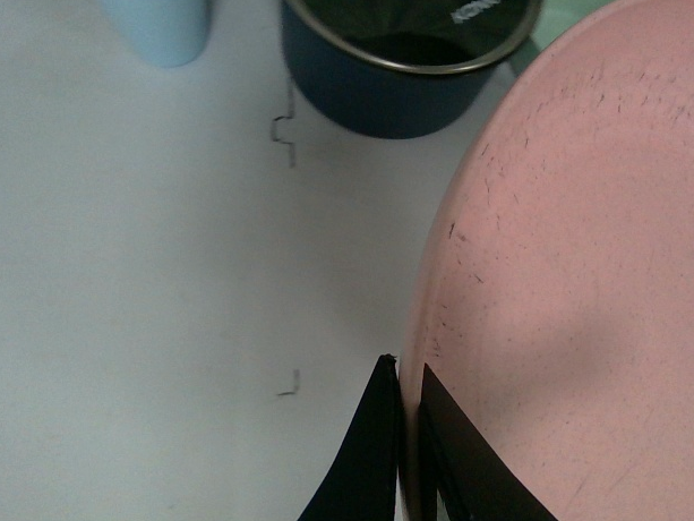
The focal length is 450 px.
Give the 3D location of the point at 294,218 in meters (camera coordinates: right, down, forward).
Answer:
(-0.036, -0.029, 0.314)

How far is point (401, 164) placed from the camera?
335mm

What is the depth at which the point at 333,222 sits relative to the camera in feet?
1.04

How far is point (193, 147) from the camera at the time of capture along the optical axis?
1.038 ft

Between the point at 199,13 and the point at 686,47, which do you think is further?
the point at 199,13

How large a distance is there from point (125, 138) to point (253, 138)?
8.6cm

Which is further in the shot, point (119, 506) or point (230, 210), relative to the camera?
point (230, 210)

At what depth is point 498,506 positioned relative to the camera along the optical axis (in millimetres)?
61

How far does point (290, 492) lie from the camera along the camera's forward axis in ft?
0.88

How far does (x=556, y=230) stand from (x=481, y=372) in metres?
0.05

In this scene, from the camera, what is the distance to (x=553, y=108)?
0.13 m

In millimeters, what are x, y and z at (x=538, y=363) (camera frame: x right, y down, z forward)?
(55, 29, 128)

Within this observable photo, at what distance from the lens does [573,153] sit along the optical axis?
141mm

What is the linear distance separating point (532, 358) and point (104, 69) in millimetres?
338

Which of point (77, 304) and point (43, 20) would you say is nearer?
point (77, 304)

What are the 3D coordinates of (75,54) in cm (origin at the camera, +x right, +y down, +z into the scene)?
(-19.2, -14.5, 31.9)

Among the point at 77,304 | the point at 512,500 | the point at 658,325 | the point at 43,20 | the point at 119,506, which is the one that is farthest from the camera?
the point at 43,20

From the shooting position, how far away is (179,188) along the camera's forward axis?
0.31 meters

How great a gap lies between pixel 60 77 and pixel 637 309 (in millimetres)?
368

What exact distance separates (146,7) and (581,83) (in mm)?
245

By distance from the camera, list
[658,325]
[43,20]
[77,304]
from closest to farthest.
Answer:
[658,325]
[77,304]
[43,20]

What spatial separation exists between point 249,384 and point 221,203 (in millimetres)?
122

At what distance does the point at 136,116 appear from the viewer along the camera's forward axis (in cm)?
31.6
